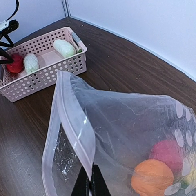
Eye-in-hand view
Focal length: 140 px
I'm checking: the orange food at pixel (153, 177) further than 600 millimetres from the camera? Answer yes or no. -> No
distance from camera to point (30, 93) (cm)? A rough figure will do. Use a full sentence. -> Point (30, 93) is at a depth of 40 centimetres.
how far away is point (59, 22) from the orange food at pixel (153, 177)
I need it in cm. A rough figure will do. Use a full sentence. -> The vector from the orange food at pixel (153, 177) to point (59, 22) has a length of 85 centimetres.
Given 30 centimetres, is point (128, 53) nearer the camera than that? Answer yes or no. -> No
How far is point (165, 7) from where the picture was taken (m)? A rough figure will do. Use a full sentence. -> From the viewpoint of this photo, point (165, 7) is 0.35 metres away.
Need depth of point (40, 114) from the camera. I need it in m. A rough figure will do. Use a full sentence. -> The estimated depth of point (40, 114) from the camera is 0.36 metres.
